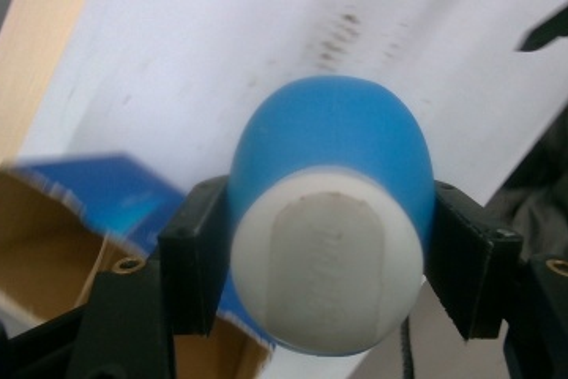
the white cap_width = 3.8 centimetres
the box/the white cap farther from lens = the box
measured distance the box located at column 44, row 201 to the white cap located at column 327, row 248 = 35.6 centimetres
